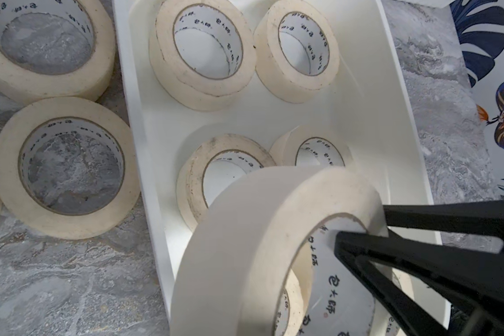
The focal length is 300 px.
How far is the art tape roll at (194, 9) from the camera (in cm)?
33.0
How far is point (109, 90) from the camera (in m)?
0.303
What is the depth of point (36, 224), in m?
0.232
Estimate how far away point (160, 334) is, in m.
0.292
